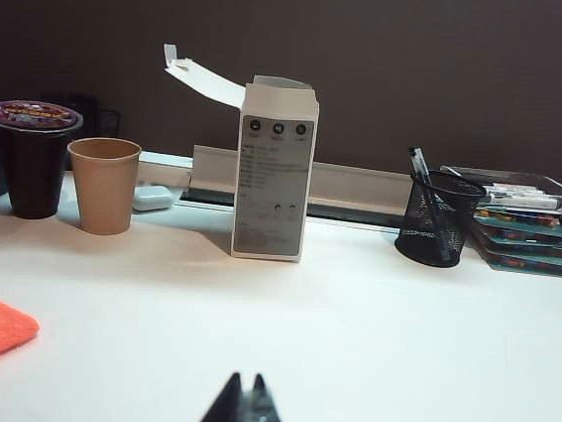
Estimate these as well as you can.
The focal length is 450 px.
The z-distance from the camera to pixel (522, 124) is 70 centimeters.
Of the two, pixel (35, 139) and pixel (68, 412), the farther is pixel (35, 139).
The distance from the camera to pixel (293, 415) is 31 centimeters.
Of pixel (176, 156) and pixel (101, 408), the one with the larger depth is pixel (176, 156).
